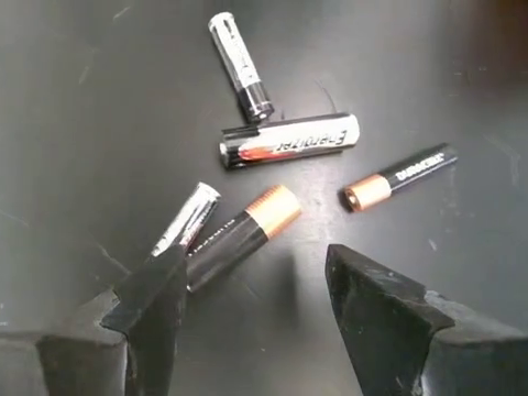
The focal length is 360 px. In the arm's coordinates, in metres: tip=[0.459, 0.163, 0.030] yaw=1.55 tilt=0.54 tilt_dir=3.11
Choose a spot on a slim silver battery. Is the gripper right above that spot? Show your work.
Slim silver battery: at (185, 218)
Where the gripper would land: (248, 260)
Gap right in the image ≈ -0.022 m
Gap up in the image ≈ 0.015 m
Image right, in the arm's axes = (cos(yaw), sin(yaw)) = (cos(1.55), sin(1.55)) = (0.021, 1.000)
Image up, in the arm's axes = (-sin(yaw), cos(yaw)) = (-1.000, 0.021)
Move = gap right × image right + gap up × image up = -0.022 × (0.021, 1.000) + 0.015 × (-1.000, 0.021) = (-0.015, -0.022) m
New position = tip + move = (0.459, 0.163) + (-0.015, -0.022) = (0.444, 0.141) m
Length of the move = √((-0.015)² + (-0.022)²) = 0.027 m
Lined up (within 0.02 m)? 0.027 ≥ 0.02, so no
